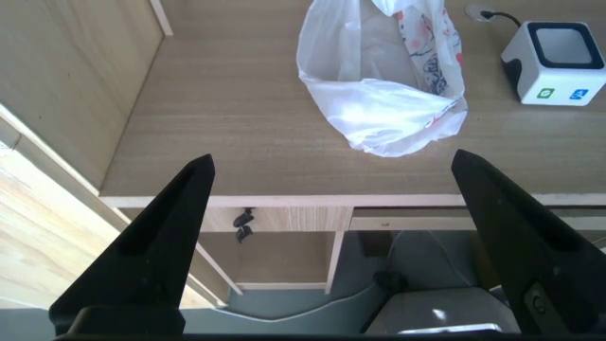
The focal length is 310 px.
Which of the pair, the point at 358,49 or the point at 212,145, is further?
the point at 358,49

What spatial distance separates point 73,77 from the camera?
33.4 cm

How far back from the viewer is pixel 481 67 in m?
0.491

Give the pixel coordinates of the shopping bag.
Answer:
[380, 77]

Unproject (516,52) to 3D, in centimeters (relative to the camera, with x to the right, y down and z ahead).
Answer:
(31.7, -18.5, 45.2)

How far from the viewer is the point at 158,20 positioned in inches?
20.23

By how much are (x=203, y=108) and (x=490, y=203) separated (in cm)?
41.1

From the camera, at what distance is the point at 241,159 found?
397 mm

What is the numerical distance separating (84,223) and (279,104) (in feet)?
0.973

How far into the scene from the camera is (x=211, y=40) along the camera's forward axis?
1.745 feet

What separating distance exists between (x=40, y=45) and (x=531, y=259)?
397 mm

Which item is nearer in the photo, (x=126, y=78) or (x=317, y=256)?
(x=126, y=78)

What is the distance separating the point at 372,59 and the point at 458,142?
0.185m

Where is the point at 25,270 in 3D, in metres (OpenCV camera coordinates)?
(-0.488, 0.161, 0.567)

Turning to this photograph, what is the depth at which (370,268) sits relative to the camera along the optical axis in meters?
1.003

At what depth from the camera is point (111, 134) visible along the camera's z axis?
397 millimetres

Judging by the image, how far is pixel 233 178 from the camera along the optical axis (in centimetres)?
38.2

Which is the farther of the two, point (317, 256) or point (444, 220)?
point (317, 256)
